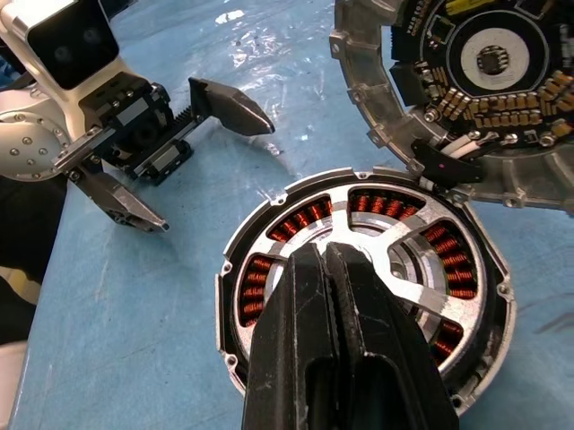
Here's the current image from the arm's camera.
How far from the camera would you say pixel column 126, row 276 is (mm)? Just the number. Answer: 188
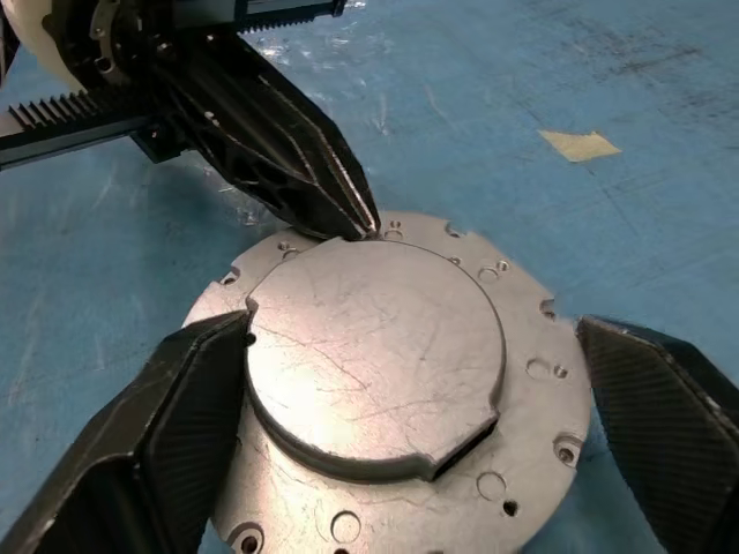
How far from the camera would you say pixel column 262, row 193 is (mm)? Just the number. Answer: 125
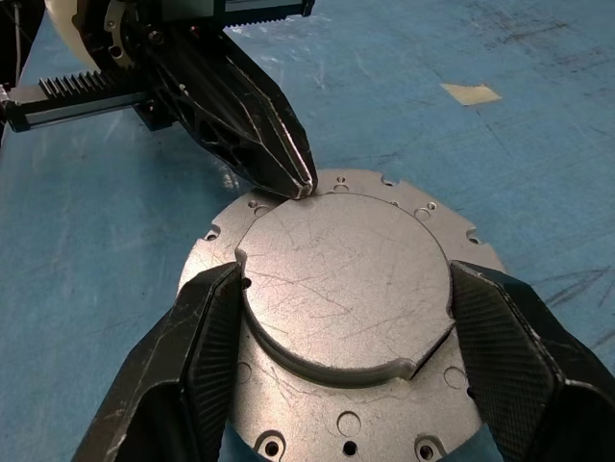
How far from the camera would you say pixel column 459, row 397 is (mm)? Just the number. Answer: 84
